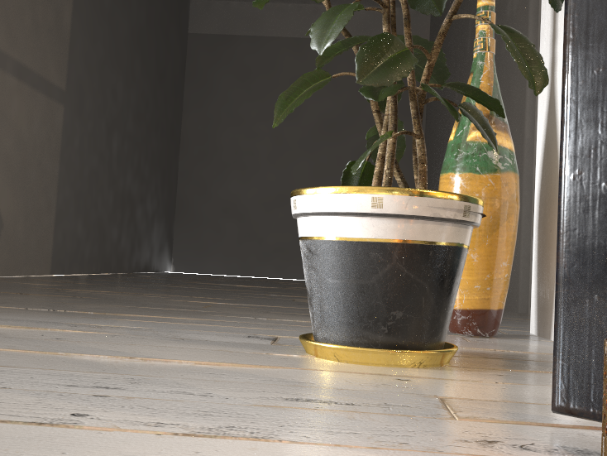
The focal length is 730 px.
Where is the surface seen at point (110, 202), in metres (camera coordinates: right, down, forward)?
(-1.50, -0.20, 5.70)

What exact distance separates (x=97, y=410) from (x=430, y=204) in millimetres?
657

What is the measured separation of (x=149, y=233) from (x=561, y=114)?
20.7 ft

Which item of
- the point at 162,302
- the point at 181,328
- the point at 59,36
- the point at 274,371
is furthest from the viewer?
the point at 59,36

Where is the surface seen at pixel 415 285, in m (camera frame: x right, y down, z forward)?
(0.19, 0.10, 1.23)

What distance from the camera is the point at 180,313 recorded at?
2.12 metres

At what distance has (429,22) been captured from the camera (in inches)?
309

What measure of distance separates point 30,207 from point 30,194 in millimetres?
78

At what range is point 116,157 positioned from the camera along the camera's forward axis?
5.78m

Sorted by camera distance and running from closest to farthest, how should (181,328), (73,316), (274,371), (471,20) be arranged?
(274,371), (181,328), (73,316), (471,20)

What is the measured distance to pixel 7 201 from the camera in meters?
3.97

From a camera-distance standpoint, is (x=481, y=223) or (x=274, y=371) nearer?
(x=274, y=371)

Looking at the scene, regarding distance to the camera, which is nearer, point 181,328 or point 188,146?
point 181,328

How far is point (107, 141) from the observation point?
556 centimetres

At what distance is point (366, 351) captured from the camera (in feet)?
3.99

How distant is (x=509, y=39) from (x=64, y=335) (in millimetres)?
972

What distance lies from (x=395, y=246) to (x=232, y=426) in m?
0.57

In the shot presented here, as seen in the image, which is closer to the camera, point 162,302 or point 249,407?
point 249,407

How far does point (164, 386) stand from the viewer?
91 cm

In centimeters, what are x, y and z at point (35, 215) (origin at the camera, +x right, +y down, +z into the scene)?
(-159, -7, 435)

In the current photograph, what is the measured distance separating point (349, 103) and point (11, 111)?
4489 millimetres

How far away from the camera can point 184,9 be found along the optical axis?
7.78 metres

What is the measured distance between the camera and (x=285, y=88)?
791 centimetres
